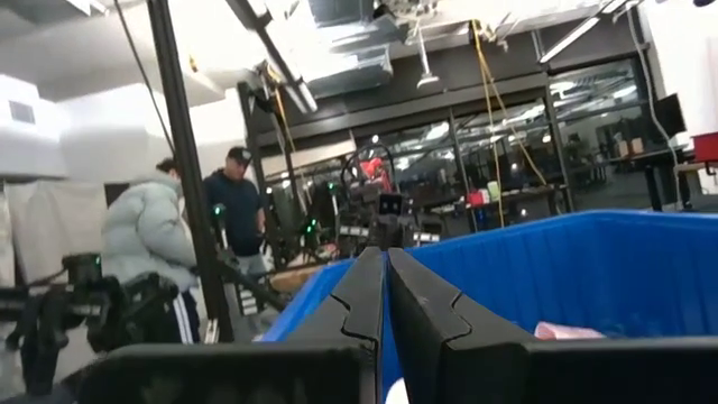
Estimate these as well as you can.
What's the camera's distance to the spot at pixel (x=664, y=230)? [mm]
Close to 445 mm.
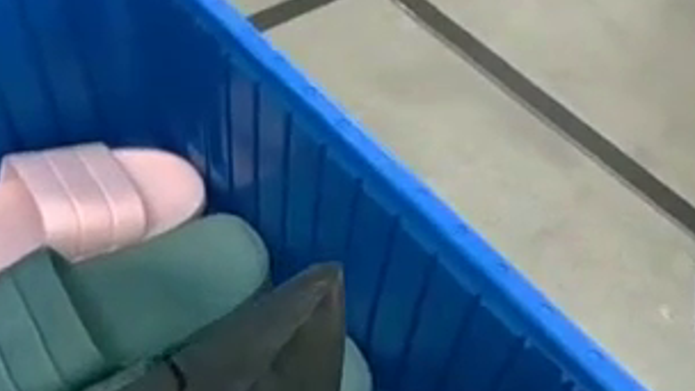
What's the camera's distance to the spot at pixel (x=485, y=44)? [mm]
Close to 2129 mm.
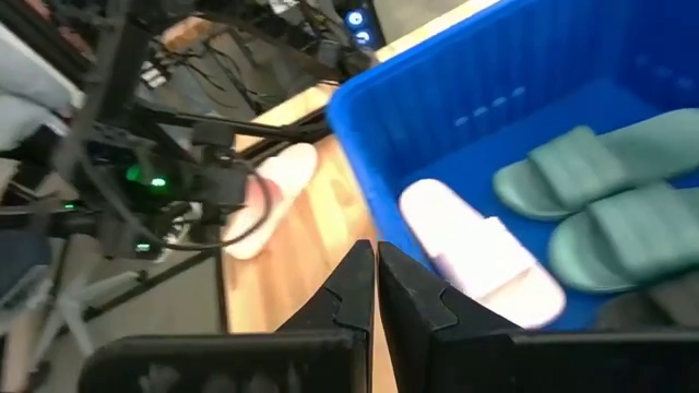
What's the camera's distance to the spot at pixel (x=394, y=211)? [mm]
Close to 330 mm.
